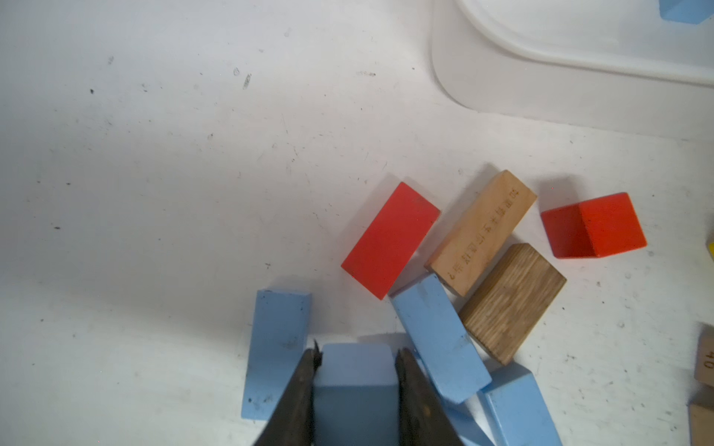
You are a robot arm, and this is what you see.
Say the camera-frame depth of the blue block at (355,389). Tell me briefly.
7.5 centimeters from the camera.
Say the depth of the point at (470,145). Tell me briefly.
17.1 centimeters from the camera.
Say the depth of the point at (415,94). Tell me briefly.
17.7 centimeters from the camera.
